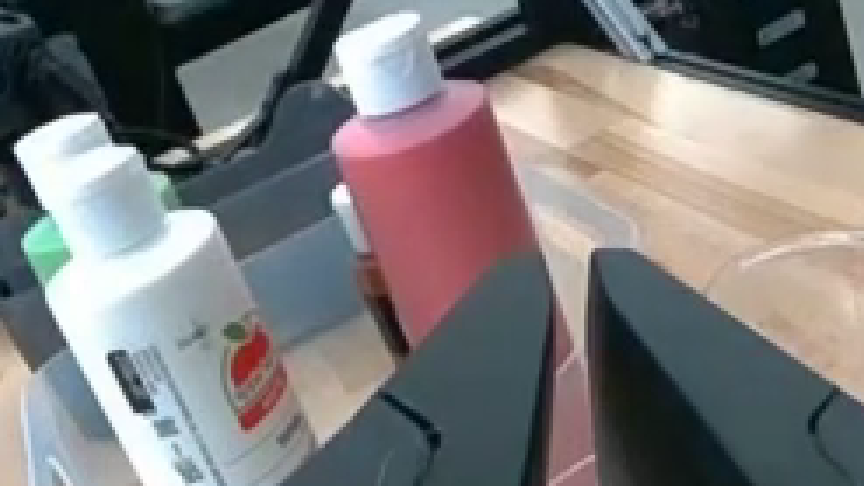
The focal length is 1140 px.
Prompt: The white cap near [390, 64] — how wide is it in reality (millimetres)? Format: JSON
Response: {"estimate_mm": 26}

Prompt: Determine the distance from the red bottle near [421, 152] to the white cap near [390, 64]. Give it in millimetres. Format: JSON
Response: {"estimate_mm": 28}

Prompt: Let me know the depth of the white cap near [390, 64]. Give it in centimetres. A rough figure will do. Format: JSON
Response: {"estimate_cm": 33}

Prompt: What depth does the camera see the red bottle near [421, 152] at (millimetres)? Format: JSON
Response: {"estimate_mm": 317}

